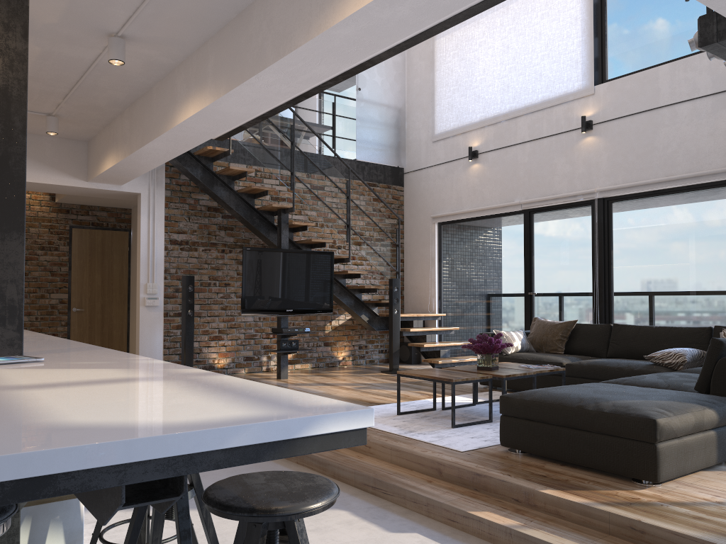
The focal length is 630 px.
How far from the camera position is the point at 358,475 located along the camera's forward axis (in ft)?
12.2

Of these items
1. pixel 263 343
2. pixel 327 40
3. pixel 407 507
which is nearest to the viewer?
pixel 327 40

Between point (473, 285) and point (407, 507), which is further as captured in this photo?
point (473, 285)

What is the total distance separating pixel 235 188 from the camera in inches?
312

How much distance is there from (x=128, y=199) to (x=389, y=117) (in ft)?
12.9

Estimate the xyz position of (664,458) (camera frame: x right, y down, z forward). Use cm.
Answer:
(147, 86, 306)

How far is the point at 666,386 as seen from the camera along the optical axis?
13.4 feet

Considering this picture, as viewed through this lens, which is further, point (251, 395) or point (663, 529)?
point (663, 529)

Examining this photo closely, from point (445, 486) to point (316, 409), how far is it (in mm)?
2468

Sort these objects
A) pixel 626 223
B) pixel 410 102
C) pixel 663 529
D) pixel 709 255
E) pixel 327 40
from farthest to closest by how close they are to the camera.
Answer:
pixel 410 102
pixel 626 223
pixel 709 255
pixel 327 40
pixel 663 529

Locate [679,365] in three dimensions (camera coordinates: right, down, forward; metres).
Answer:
(2.58, 0.68, 5.12)

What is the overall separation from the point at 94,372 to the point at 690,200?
6.01 metres

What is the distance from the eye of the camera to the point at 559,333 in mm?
6507

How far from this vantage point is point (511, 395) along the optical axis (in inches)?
149

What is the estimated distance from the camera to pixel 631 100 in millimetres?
6616

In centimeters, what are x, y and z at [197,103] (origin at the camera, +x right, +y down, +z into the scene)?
(-114, -123, 435)

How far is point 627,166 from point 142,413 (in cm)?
651

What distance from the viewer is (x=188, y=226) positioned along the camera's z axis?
7552mm

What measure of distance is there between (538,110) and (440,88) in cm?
184

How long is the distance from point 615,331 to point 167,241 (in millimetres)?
5024

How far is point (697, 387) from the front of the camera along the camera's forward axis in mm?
3863

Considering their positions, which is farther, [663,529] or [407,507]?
[407,507]

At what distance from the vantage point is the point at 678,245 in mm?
6274
